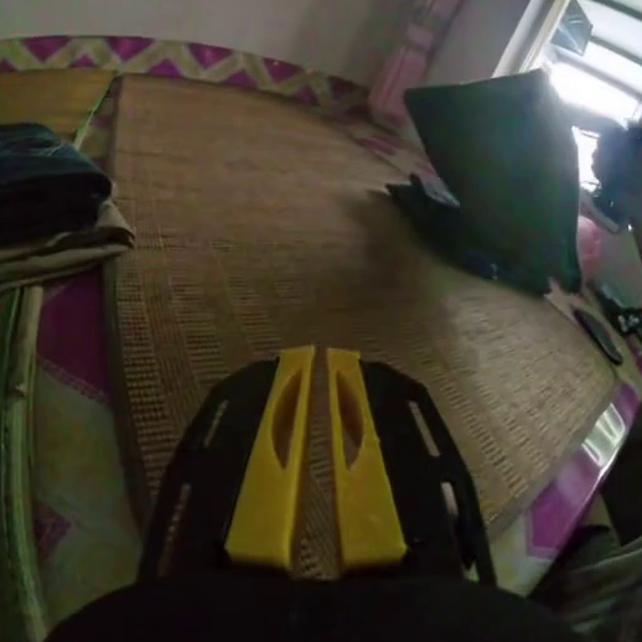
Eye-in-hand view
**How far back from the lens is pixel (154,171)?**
about 0.697 m

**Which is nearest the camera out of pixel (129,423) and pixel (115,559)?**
pixel (115,559)

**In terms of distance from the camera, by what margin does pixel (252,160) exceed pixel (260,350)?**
about 0.484 m

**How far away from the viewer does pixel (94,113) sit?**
about 0.895 m

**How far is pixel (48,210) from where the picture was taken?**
about 0.365 m

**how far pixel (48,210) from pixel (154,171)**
about 0.381 m

